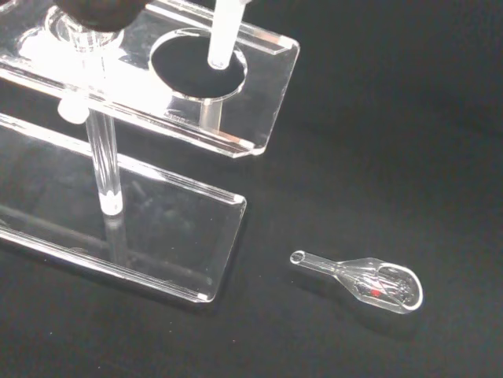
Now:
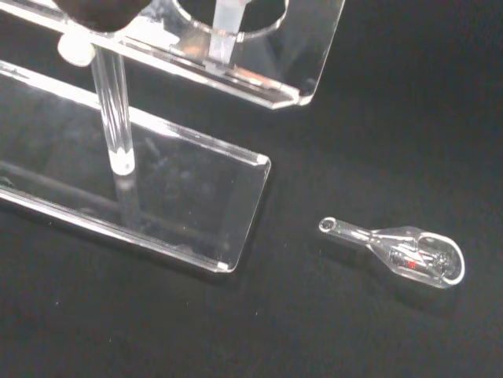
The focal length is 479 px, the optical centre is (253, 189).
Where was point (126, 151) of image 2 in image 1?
[115, 194]
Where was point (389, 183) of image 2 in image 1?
[354, 219]
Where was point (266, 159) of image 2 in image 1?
[242, 198]
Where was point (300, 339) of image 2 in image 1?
[273, 363]
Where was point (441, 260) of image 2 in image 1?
[401, 288]
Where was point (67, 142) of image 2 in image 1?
[61, 187]
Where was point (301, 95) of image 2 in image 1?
[255, 147]
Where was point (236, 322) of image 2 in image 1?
[215, 348]
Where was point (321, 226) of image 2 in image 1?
[291, 258]
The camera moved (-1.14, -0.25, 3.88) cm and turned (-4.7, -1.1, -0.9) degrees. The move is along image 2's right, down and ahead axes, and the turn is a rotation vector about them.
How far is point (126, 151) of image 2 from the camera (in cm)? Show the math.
In image 1: (115, 194)
Lens distortion: small
Without the rotation = (115, 194) rotated by (4.7, 1.1, 0.9) degrees = (125, 153)
Shift in y = 153 - 151 = 2 px, too small to triangulate
Depth by eye ≈ 32.4 cm
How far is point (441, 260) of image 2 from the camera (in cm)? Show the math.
In image 1: (401, 288)
Lens distortion: small
Without the rotation = (401, 288) rotated by (4.7, 1.1, 0.9) degrees = (408, 250)
Shift in x = 408 - 441 = -33 px
Pixels from centre = 408 - 253 = 155 px
Depth = (focal length × move right - pixels from centre × move ahead) / shift = (479 × (-1.14) - 155 × 3.88) / (-33) = (-546.06 - 601.4) / (-33) = -1147.46 / (-33) = 34.8 cm
